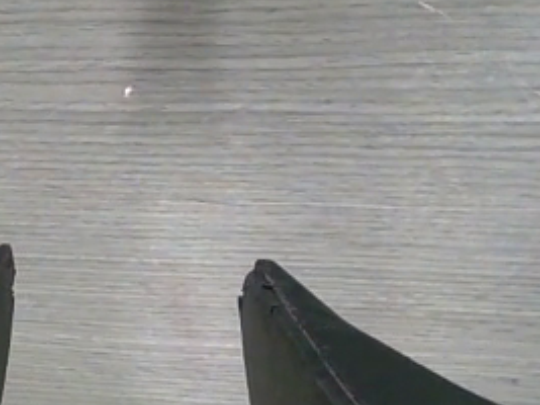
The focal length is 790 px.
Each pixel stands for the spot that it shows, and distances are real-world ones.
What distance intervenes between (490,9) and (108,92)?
0.389 ft

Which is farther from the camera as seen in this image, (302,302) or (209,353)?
(209,353)

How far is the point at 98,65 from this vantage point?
24.9cm

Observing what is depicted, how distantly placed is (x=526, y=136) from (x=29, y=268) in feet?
0.553

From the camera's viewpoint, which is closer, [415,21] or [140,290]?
[415,21]

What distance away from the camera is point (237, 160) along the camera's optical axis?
26.0 centimetres

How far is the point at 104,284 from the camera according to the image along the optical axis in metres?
0.273

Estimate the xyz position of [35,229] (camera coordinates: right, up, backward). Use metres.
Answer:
(-0.081, -0.010, -0.267)

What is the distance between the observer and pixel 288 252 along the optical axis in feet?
0.884

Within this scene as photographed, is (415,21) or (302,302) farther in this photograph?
(415,21)

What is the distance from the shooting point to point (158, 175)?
0.856 feet

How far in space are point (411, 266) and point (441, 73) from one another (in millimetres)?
63

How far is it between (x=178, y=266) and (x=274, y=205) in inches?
1.53

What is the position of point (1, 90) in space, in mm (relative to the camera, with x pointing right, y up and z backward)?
(-89, 37, -251)

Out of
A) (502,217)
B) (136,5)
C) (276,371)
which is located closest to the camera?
(276,371)

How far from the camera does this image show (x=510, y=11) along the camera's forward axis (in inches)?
9.66

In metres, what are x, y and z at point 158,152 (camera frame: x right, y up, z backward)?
(-0.037, 0.016, -0.258)

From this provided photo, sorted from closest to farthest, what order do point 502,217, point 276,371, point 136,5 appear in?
point 276,371 → point 136,5 → point 502,217

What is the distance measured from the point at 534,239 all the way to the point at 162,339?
0.127 m

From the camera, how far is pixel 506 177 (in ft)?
0.858

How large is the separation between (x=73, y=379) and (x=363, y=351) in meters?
0.209

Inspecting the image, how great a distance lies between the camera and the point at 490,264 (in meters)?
0.271

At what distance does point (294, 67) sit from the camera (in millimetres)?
250
